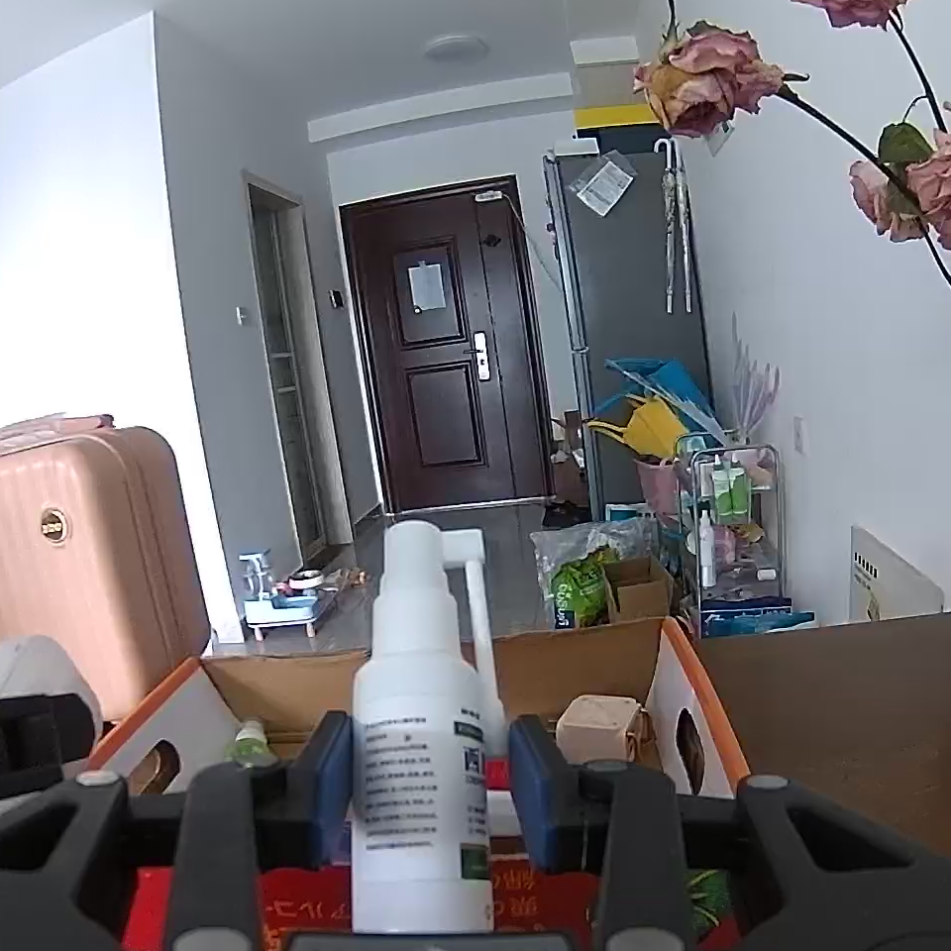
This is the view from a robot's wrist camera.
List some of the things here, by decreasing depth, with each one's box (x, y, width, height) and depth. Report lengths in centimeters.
dark brown door: [343, 178, 207, 334], 455.3 cm
gray refrigerator: [545, 144, 166, 375], 275.9 cm
yellow watering can: [586, 396, 101, 66], 249.8 cm
cardboard box: [605, 557, 69, 66], 216.3 cm
metal rolling cart: [677, 437, 114, 198], 179.4 cm
dried pink rose: [850, 160, 73, 83], 41.2 cm
dried pink rose: [635, 23, 149, 114], 28.5 cm

